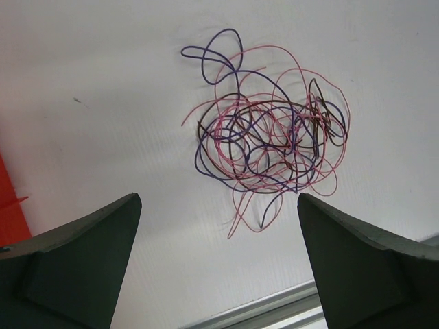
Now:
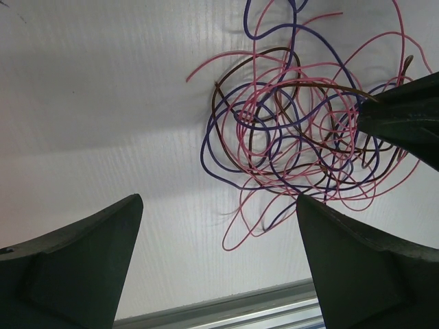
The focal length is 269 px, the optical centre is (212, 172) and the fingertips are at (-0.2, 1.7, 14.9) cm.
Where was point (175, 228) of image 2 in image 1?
[191, 235]
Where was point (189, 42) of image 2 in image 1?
[178, 103]
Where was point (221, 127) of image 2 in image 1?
[207, 148]
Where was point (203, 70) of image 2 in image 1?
[190, 117]
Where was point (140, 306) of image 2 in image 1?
[174, 318]
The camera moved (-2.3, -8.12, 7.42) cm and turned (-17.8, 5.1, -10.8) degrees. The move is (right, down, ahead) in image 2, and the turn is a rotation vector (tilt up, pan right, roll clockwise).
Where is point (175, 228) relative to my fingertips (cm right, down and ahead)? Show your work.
Same point in image 1: (191, 235)
Lens distortion: small
Corrected for the turn = (191, 235) rotated by (17.8, -5.1, 10.8) degrees = (164, 144)
Shift in y = 144 - 228 = -84 px
Pixels from centre = 144 - 172 = -28 px
Depth = (focal length · move down - pixels from centre · move ahead) / shift = (269 · (-8.12) - (-28) · 7.42) / (-84) = (-2184.28 - (-207.76)) / (-84) = -1976.52 / (-84) = 23.5 cm
Right of the camera = (x - centre x) · depth / focal length = (175 - 212) · 23.5 / 269 = -3.2 cm
Down from the camera = (y - centre y) · depth / focal length = (228 - 172) · 23.5 / 269 = 4.9 cm
From the fingertips = (right, down, depth) - fingertips = (-3.2, 4.9, 23.5) - (-0.2, 1.7, 14.9) = (-3.0, 3.2, 8.6) cm
Between the fingers? no
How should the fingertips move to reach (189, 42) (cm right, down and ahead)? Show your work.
Same point in image 1: (178, 103)
Lens distortion: small
Corrected for the turn = (178, 103) rotated by (17.8, -5.1, 10.8) degrees = (171, -8)
Shift in y = -8 - 42 = -50 px
Pixels from centre = -8 - 172 = -180 px
Depth = (focal length · move down - pixels from centre · move ahead) / shift = (269 · (-8.12) - (-180) · 7.42) / (-50) = (-2184.28 - (-1335.6)) / (-50) = -848.68 / (-50) = 17.0 cm
Right of the camera = (x - centre x) · depth / focal length = (189 - 212) · 17.0 / 269 = -1.5 cm
Down from the camera = (y - centre y) · depth / focal length = (42 - 172) · 17.0 / 269 = -8.2 cm
From the fingertips = (right, down, depth) - fingertips = (-1.5, -8.2, 17.0) - (-0.2, 1.7, 14.9) = (-1.3, -9.9, 2.1) cm
Between the fingers? no
